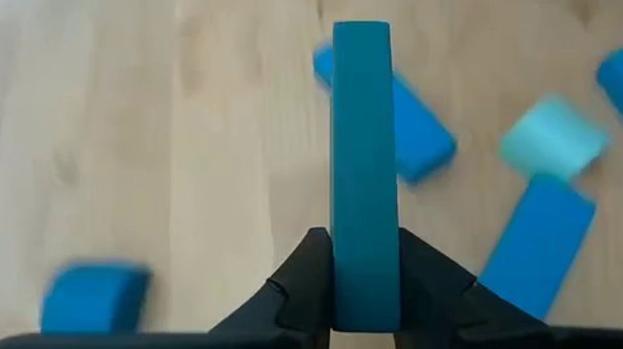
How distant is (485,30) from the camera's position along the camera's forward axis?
0.679 ft

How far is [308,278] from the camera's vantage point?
76mm

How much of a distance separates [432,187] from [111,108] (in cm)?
16.4

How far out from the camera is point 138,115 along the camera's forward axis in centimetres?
21.2

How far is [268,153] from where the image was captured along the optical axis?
0.195m

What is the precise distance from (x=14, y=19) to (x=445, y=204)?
0.876 feet

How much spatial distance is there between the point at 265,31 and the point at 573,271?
0.181m

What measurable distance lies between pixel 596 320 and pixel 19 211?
25.1cm

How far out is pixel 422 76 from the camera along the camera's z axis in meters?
0.201

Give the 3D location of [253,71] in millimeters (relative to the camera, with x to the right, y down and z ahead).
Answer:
(-29, -52, 214)

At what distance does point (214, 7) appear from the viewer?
23.5 cm

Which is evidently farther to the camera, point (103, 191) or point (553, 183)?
point (103, 191)

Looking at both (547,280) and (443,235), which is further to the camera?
(443,235)

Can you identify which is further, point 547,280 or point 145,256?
point 145,256

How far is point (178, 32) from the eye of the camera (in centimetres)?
23.1

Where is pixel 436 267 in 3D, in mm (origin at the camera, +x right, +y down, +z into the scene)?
(24, 18, 81)

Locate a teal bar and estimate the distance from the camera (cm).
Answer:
[364, 171], 9.3 cm

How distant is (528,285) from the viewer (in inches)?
5.74
